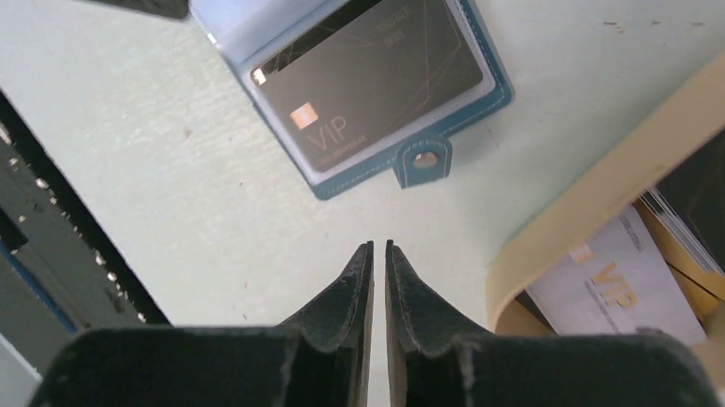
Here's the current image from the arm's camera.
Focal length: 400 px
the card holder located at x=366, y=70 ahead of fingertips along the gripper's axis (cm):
6.9
